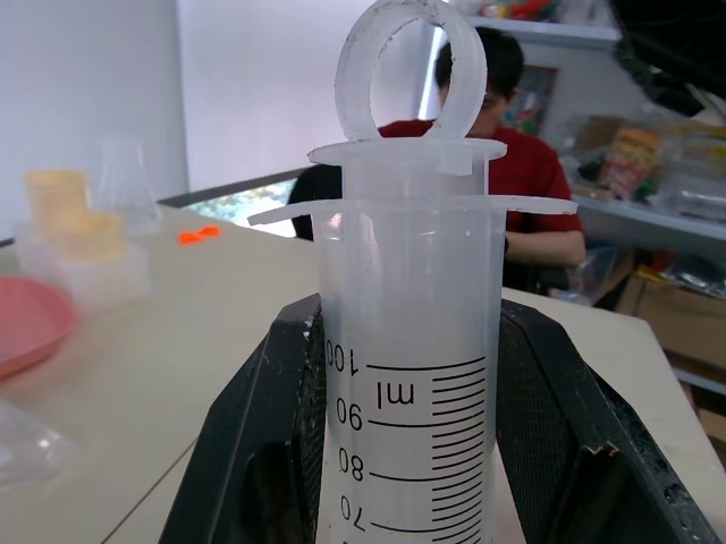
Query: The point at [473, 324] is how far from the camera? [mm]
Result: It's about 82 millimetres away.
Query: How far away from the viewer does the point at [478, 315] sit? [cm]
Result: Roughly 8.2 centimetres.
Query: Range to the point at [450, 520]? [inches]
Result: About 3.4 inches from the camera.
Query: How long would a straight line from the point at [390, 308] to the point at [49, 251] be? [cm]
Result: That's roughly 46.2 centimetres.
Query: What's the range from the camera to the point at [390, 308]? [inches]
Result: It's about 3.1 inches away.
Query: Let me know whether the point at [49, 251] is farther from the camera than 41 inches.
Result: nope
